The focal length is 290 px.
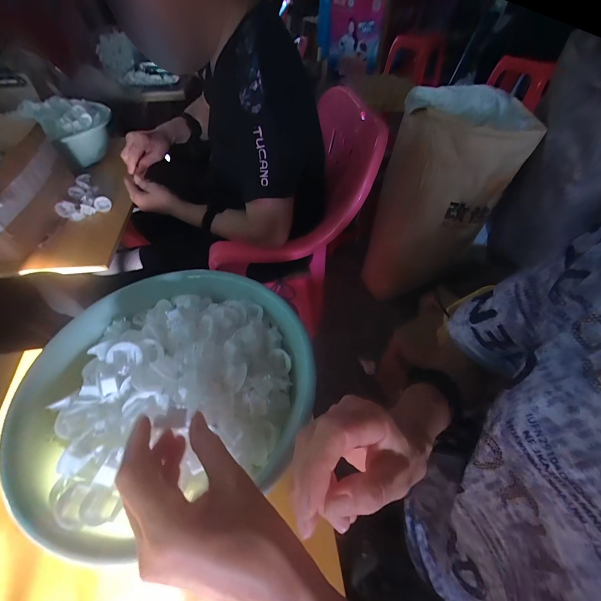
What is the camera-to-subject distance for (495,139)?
704 mm

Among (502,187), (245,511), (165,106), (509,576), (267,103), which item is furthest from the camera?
(165,106)

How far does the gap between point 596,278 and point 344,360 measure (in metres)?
0.799

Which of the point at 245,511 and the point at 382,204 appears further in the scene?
the point at 382,204

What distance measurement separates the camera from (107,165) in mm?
875

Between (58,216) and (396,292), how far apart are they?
3.453 feet

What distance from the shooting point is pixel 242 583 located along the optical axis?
16.3 cm

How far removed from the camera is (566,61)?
637 millimetres

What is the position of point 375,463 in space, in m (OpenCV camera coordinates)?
(0.049, 0.105, 0.188)

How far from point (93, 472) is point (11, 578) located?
14.3 centimetres

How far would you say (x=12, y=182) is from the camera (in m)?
0.523

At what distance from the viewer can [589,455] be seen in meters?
0.175

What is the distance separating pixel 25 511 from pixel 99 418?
79 mm

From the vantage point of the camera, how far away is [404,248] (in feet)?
3.208

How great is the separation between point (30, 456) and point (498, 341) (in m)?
0.463

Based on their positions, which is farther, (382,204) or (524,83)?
(524,83)

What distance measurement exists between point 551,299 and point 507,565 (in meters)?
0.224

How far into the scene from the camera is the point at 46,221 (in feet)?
1.952

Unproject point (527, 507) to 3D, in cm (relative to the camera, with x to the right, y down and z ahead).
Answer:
(17.4, 15.8, 22.4)

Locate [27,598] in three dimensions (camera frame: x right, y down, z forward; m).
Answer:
(-0.253, 0.276, 0.271)

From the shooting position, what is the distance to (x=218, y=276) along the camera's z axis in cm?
40.9

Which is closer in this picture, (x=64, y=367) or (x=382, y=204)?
(x=64, y=367)

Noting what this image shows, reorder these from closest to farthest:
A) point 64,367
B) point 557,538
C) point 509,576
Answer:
point 557,538 < point 509,576 < point 64,367
